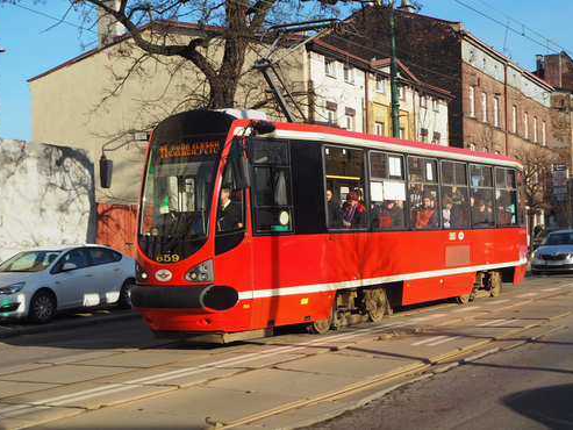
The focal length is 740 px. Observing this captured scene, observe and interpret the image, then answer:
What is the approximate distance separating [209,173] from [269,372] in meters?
2.91

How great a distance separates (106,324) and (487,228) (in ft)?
27.4

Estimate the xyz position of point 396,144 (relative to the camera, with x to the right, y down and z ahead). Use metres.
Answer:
(1.96, -1.25, 13.10)

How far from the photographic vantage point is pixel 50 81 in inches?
1463

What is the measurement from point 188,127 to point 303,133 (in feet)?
5.70

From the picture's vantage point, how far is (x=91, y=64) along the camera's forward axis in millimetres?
35454

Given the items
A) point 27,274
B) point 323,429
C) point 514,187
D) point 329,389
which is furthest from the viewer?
point 514,187

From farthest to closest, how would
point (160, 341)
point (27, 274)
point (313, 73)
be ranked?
point (313, 73)
point (27, 274)
point (160, 341)

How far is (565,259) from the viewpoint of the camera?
24374 mm

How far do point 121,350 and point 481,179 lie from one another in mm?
8930

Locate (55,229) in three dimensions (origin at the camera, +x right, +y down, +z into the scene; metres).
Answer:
(-6.70, 0.42, 21.41)

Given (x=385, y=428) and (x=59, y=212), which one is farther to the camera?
(x=59, y=212)

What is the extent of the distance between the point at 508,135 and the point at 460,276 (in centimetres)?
3860

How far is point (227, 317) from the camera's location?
9663 millimetres

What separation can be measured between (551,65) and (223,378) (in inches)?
2710

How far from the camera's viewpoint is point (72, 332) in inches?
548

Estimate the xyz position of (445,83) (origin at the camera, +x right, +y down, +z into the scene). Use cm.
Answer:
(971, -805, 4514)

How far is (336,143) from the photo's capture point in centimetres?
1152

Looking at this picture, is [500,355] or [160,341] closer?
[500,355]

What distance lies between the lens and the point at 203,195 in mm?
9811

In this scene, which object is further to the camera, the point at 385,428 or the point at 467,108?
the point at 467,108

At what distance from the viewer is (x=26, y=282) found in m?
14.5

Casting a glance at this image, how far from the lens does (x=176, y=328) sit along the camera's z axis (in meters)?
9.85
